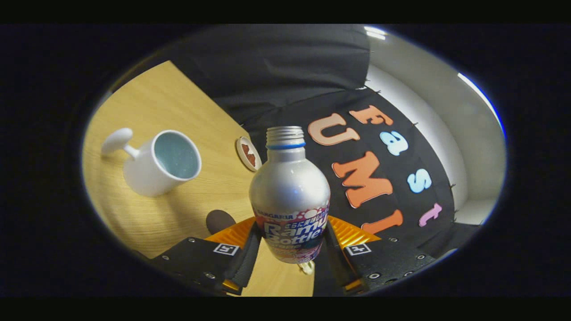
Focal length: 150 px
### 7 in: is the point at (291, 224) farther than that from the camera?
No

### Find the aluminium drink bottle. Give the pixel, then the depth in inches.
(290, 191), 3.6 in

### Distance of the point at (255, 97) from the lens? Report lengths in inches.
Around 31.7 in

